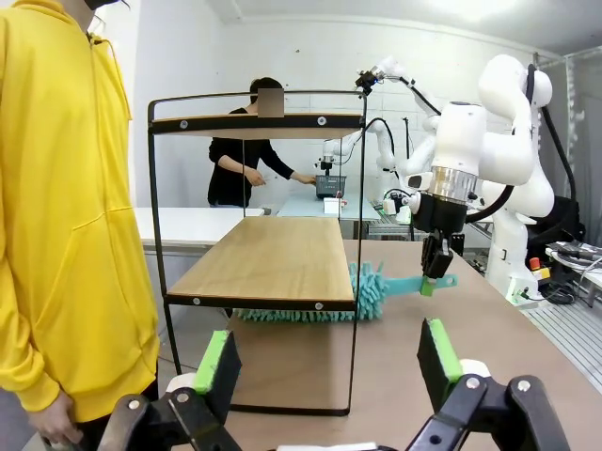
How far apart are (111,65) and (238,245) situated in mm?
438

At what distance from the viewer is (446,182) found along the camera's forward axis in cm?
50.7

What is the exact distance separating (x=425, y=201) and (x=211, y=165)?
9.191 feet

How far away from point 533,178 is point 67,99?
3.538 feet

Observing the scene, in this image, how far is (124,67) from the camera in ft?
5.036

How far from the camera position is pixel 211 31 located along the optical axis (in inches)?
109.93

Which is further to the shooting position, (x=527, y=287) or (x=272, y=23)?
(x=272, y=23)

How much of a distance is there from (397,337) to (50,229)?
564 mm

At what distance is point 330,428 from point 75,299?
402mm

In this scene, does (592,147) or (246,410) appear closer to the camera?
(246,410)

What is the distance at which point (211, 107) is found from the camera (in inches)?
111.65

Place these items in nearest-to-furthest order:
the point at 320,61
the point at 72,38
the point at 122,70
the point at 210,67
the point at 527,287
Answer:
1. the point at 72,38
2. the point at 527,287
3. the point at 122,70
4. the point at 210,67
5. the point at 320,61

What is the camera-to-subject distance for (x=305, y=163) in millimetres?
3549

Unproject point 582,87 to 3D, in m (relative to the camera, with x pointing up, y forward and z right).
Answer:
(1.634, 2.450, 2.896)

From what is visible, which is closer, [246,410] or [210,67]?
[246,410]

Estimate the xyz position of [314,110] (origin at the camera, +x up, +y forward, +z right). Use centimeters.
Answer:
(138.7, 336.7, 7.1)

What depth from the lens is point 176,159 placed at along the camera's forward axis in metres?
2.293

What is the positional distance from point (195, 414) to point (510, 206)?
1016 mm

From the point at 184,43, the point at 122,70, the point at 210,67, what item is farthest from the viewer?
the point at 210,67

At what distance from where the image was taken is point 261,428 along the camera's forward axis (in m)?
0.355

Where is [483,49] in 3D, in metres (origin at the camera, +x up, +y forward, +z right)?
(2.275, 3.165, 2.057)

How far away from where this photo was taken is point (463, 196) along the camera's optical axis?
1.650ft

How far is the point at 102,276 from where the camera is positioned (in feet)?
1.530
